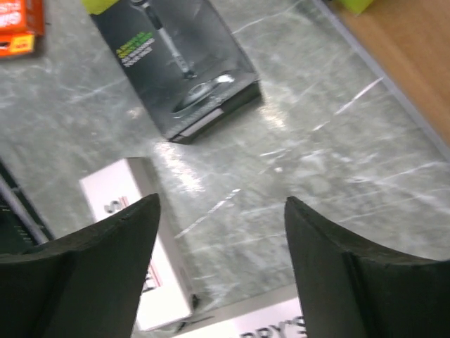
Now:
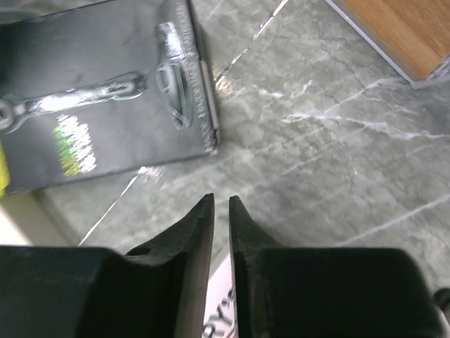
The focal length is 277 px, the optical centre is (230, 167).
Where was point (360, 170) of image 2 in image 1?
[406, 231]
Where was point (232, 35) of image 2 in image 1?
[319, 109]
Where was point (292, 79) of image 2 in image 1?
[360, 149]
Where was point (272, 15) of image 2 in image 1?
[351, 100]
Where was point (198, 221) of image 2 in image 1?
on the gripper
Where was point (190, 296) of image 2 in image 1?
on the gripper
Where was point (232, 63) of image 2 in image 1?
[315, 129]
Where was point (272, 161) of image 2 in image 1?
[333, 210]
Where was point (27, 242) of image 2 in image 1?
hidden
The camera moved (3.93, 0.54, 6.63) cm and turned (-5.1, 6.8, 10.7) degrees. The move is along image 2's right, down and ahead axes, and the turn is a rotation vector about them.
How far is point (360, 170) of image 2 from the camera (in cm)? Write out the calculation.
Match in image 1: (406, 231)
Lens distortion: small
Corrected for the turn = (406, 231) rotated by (5.1, -6.8, -10.7) degrees = (367, 174)
Disparity in x = 367 − 360 = 7 px, too small to triangulate
Depth by eye ≈ 21.7 cm
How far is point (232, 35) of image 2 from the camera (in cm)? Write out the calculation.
Match in image 1: (319, 109)
Lens distortion: small
Corrected for the turn = (319, 109) rotated by (5.1, -6.8, -10.7) degrees = (271, 72)
Disparity in x = 271 − 232 = 39 px
Pixels from centre = 271 − 230 = 41 px
Depth = (focal length × move right − pixels from centre × move ahead) ÷ disparity = (277 × 3.93 − 41 × 6.63) ÷ 39 = (1088.61 − 271.83) ÷ 39 = 816.78 ÷ 39 = 20.9 cm
